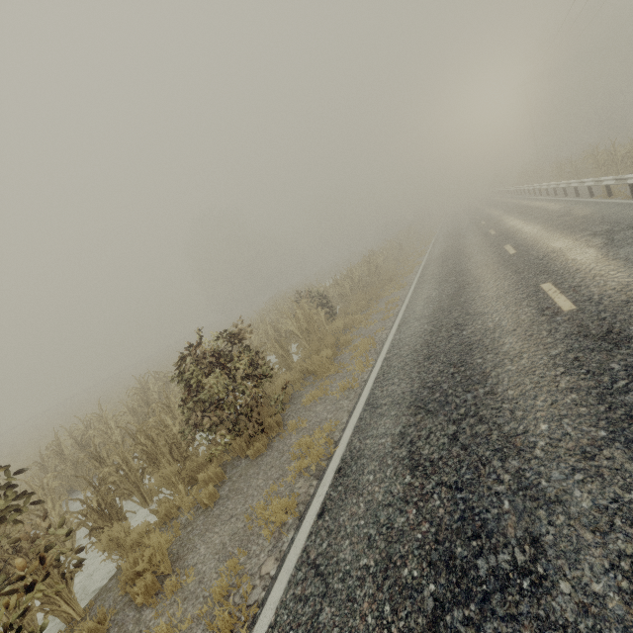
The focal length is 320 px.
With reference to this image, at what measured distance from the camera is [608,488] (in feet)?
8.17

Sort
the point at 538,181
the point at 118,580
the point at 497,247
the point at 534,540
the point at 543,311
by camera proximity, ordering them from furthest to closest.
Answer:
the point at 538,181 > the point at 497,247 > the point at 543,311 > the point at 118,580 > the point at 534,540

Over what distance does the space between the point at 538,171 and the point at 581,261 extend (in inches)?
1177

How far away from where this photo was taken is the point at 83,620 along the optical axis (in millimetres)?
3877

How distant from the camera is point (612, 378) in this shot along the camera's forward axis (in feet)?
11.5

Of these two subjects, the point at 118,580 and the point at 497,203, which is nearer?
the point at 118,580

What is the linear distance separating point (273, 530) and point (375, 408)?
2371 millimetres

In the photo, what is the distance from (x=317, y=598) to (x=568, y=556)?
203 cm

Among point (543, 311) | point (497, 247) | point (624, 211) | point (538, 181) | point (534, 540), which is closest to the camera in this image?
point (534, 540)

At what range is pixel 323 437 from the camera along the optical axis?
5.38 metres

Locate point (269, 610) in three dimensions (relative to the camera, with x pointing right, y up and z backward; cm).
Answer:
(-44, -274, -295)

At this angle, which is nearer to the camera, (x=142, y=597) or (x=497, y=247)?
(x=142, y=597)

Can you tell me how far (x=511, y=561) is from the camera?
2.34 metres

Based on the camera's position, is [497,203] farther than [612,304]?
Yes

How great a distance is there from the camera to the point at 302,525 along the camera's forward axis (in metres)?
3.76

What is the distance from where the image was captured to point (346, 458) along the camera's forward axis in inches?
178

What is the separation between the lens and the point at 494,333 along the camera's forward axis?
5785 mm

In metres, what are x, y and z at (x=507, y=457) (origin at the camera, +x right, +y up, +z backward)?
(1.93, -1.42, -3.19)

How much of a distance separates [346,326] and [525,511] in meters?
9.88

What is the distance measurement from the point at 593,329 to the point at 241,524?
5.71 m
